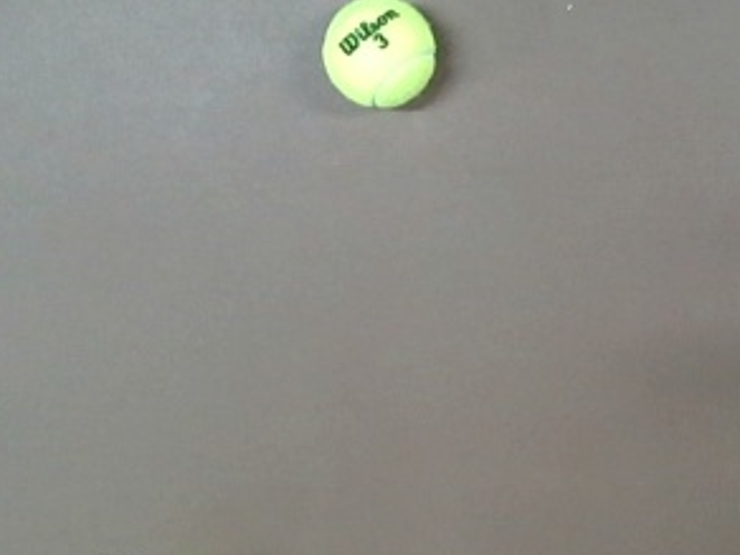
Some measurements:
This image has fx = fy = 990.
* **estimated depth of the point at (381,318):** 68 centimetres
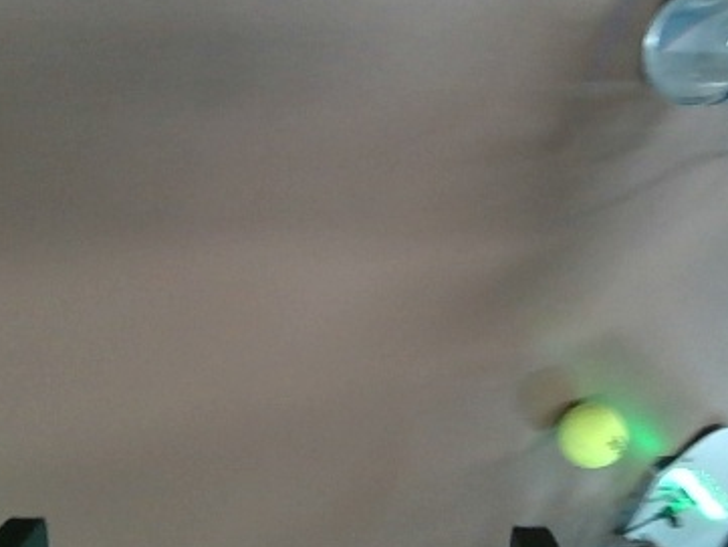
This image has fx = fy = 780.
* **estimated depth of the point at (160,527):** 60 centimetres
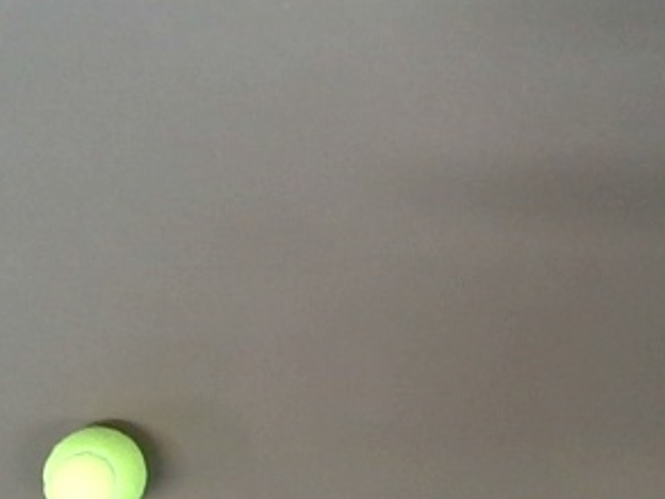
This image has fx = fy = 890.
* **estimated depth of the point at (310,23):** 52 centimetres
